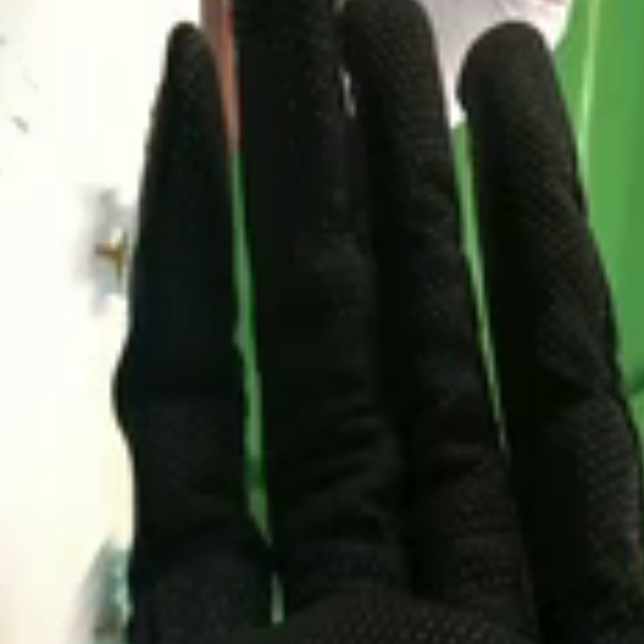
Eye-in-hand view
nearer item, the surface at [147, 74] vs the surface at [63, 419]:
The surface at [63, 419].
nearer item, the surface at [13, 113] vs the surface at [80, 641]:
The surface at [13, 113].
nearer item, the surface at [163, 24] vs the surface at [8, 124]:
The surface at [8, 124].
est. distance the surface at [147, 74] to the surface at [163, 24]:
0.03m.
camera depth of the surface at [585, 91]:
1.40m.
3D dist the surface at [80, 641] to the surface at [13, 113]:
0.16m.
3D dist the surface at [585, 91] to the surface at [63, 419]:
1.35m.
